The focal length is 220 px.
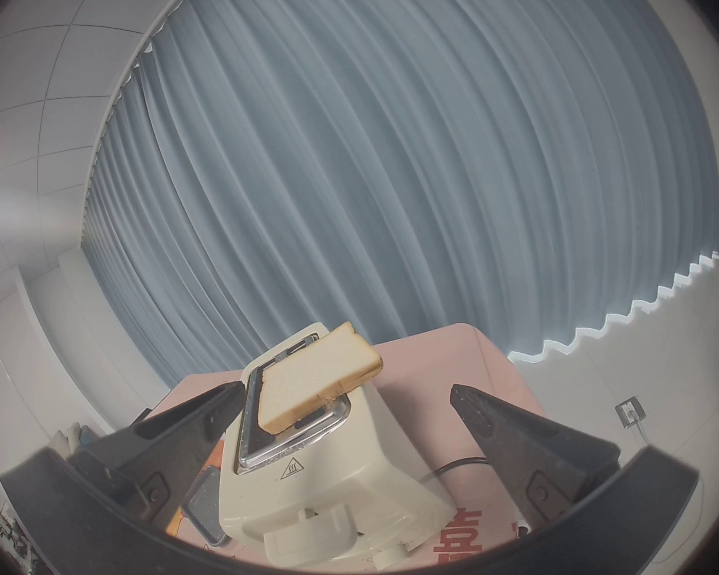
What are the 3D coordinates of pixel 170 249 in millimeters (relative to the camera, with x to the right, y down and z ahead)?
(-1279, -250, 1167)

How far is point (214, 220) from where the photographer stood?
3.326 ft

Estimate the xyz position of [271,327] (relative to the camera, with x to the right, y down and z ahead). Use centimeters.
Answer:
(-51.5, 23.6, 121.6)

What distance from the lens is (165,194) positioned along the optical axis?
96.8cm

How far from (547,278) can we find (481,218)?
416 millimetres

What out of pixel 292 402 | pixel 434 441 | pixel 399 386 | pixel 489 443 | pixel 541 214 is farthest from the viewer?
pixel 541 214

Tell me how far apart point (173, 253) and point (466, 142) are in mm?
1742

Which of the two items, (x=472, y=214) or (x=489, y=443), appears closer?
(x=489, y=443)

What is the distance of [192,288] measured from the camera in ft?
4.209

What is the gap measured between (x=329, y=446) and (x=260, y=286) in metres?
1.101

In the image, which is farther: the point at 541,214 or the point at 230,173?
the point at 230,173

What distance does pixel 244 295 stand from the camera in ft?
3.736

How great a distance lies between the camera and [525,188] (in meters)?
0.648

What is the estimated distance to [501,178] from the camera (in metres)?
0.653

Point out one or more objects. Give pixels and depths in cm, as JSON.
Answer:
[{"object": "toaster", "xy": [324, 478], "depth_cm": 8.9}, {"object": "bread", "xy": [315, 376], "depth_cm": 15.2}]

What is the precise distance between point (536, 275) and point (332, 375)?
1.000 m

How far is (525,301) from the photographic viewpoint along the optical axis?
0.842 metres

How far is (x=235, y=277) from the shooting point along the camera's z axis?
3.627 feet
